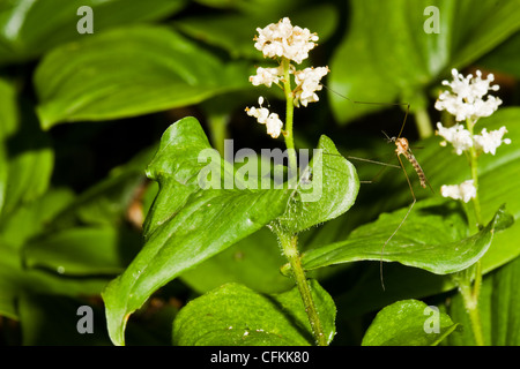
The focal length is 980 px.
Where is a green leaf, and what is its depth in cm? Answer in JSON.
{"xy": [186, 221], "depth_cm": 20.4}
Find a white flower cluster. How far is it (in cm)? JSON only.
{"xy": [469, 113], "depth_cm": 23.3}
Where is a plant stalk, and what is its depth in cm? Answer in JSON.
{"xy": [289, 117], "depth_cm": 20.9}
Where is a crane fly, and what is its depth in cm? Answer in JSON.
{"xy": [409, 157], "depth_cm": 25.5}
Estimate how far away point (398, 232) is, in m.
0.235
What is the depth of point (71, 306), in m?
0.327
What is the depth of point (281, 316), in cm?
24.1
